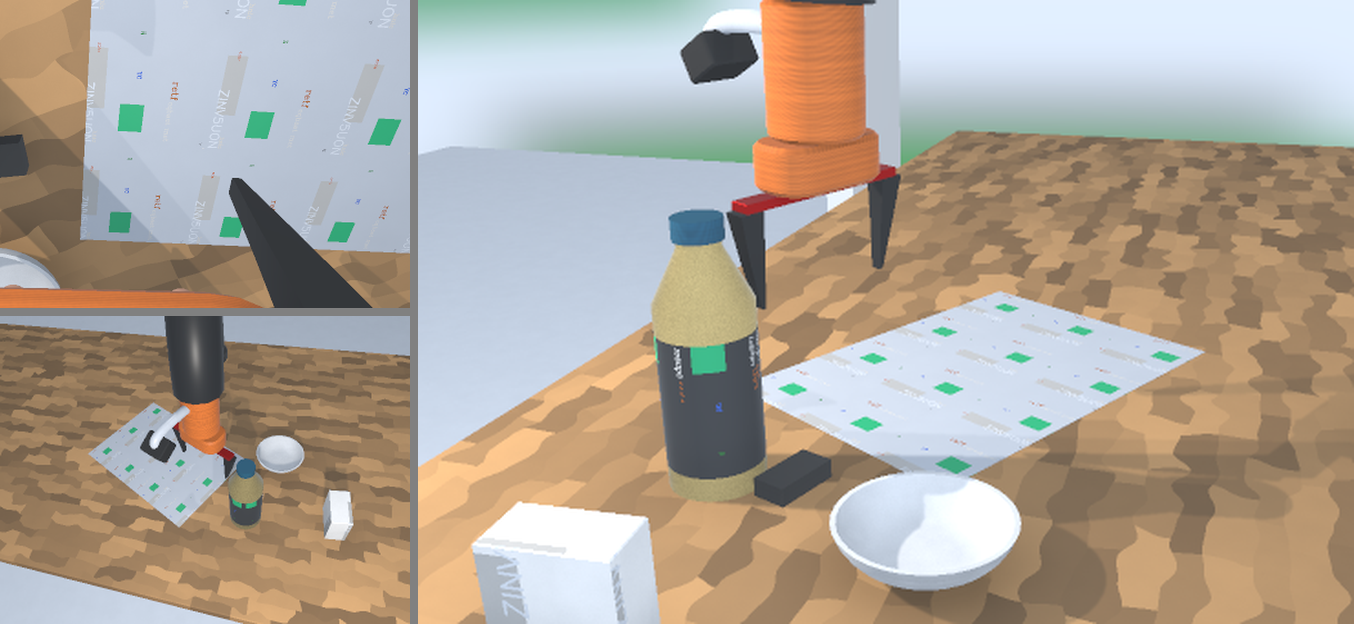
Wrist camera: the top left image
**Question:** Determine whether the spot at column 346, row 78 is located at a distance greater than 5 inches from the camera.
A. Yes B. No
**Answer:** A

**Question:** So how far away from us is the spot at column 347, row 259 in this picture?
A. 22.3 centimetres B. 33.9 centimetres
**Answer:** B

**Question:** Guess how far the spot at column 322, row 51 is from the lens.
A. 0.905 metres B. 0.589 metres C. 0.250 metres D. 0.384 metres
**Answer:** C

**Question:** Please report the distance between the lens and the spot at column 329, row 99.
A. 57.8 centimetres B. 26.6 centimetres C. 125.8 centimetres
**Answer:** B

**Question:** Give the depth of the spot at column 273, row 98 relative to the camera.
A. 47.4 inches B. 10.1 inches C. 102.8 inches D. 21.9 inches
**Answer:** B

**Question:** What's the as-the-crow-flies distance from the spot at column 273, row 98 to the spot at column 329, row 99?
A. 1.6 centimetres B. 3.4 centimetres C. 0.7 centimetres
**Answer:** B

